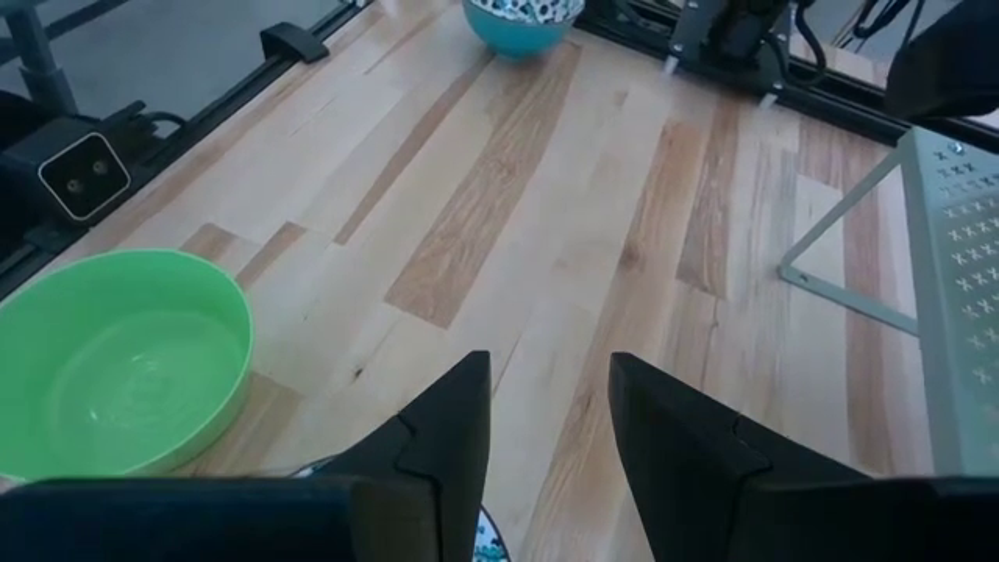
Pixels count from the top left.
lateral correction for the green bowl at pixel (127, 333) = Left
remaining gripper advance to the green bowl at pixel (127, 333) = 15.9 cm
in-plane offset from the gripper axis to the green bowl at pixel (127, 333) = Left 22.1 cm / down 6.9 cm
